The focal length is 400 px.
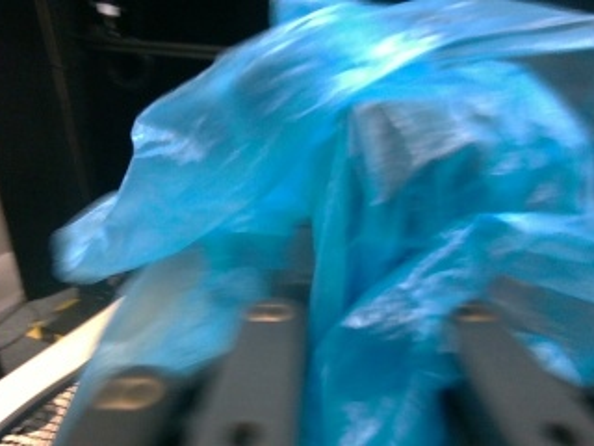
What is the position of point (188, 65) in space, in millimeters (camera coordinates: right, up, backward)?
(-372, 540, -1393)

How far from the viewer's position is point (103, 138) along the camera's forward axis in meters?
1.566

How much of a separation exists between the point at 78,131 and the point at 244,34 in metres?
0.703

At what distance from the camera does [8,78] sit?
1.281m

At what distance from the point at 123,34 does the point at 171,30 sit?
0.190 m

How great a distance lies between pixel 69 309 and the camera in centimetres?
163.5

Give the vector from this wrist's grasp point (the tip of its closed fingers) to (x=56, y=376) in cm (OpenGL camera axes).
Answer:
(-33.2, -19.6, -42.8)

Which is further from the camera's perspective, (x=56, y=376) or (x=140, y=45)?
(x=140, y=45)

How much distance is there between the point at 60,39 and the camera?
1330mm

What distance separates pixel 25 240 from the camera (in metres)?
1.502

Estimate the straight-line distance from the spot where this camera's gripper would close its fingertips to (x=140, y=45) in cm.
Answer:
149.0

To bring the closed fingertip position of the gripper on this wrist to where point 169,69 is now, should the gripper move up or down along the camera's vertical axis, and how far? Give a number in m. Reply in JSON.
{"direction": "up", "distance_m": 0.547}

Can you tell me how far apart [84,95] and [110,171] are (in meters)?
0.302

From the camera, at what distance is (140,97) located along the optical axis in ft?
4.946

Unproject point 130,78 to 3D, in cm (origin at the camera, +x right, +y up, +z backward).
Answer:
(-60.8, 52.8, -148.9)

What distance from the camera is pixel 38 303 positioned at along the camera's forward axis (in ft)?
5.358

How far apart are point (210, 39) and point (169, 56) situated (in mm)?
158

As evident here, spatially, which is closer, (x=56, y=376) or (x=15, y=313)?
(x=56, y=376)

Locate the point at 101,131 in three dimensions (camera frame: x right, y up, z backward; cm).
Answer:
(-74.7, 35.1, -155.4)

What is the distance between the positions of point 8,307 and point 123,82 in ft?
3.253

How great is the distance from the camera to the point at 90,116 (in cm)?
149.5

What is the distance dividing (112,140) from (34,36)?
1.356 feet

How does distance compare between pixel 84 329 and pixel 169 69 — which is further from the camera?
pixel 169 69

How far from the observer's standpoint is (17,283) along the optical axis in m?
1.648
